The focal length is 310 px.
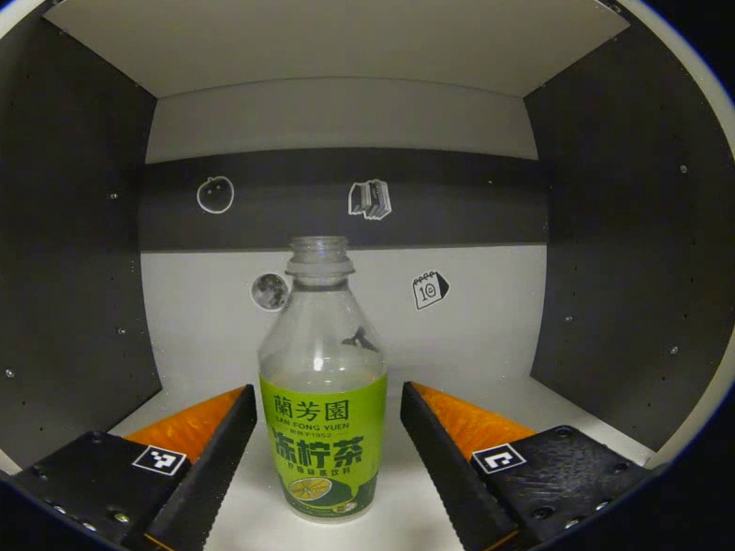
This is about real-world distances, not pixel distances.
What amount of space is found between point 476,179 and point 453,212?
52 mm

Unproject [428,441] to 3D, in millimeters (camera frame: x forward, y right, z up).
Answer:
(110, 29, -81)

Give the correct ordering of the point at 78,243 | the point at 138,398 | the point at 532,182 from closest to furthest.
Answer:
the point at 78,243 < the point at 138,398 < the point at 532,182

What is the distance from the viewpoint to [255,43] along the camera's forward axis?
0.587ft

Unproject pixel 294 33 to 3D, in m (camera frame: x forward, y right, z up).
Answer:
(0.173, -0.055, 0.241)

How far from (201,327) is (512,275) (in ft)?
1.12

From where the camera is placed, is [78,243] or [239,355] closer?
[78,243]

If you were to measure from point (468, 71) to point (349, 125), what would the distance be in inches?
6.33

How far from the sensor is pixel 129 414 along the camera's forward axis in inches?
8.03

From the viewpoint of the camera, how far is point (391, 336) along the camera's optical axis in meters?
0.30

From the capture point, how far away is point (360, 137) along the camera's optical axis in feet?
0.88

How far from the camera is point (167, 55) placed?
0.16 meters

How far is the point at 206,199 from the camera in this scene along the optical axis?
0.26 metres

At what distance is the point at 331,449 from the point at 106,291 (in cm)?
25.3

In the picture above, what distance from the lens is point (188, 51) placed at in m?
0.16

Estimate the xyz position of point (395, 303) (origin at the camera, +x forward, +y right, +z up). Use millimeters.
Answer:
(296, 28, -32)

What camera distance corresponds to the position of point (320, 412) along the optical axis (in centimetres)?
10.5

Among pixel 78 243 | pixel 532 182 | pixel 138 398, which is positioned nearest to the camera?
pixel 78 243

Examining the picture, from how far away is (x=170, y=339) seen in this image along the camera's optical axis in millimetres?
269

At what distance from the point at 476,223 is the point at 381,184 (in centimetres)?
10.9

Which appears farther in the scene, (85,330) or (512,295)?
(512,295)

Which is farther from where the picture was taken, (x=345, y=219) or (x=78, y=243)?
(x=345, y=219)

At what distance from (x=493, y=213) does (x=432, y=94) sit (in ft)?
0.55
